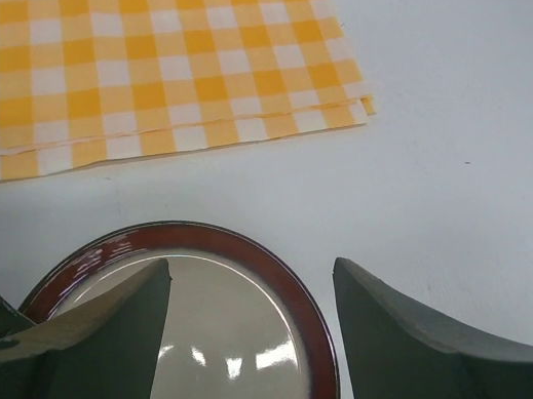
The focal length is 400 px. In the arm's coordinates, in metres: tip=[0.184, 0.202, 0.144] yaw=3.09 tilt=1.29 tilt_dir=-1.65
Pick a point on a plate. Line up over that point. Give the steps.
Plate: pixel (245, 390)
Where the gripper would land: (235, 326)
Gap right in the image ~ 0.007 m
Gap up in the image ~ -0.040 m
Image right, in the arm's axes = (cos(yaw), sin(yaw)) = (cos(3.09), sin(3.09)) = (-0.999, 0.052)
Image up, in the arm's axes = (-sin(yaw), cos(yaw)) = (-0.052, -0.999)
Move = gap right * image right + gap up * image up = 0.007 * (-0.999, 0.052) + (-0.040) * (-0.052, -0.999) = (-0.005, 0.040) m
New position = tip + move = (0.184, 0.202) + (-0.005, 0.040) = (0.179, 0.242) m
Distance to move = sqrt((-0.005)**2 + 0.040**2) = 0.040 m
Lined up before the move (within 0.02 m)? 0.040 >= 0.02, so no
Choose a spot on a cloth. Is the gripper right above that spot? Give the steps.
Cloth: pixel (67, 70)
Where the gripper would land: (235, 326)
Gap right in the image ~ -0.141 m
Gap up in the image ~ 0.199 m
Image right, in the arm's axes = (cos(yaw), sin(yaw)) = (cos(3.09), sin(3.09)) = (-0.999, 0.052)
Image up, in the arm's axes = (-sin(yaw), cos(yaw)) = (-0.052, -0.999)
Move = gap right * image right + gap up * image up = -0.141 * (-0.999, 0.052) + 0.199 * (-0.052, -0.999) = (0.131, -0.206) m
New position = tip + move = (0.184, 0.202) + (0.131, -0.206) = (0.315, -0.004) m
Distance to move = sqrt(0.131**2 + (-0.206)**2) = 0.244 m
Lined up (within 0.02 m)? 0.244 >= 0.02, so no
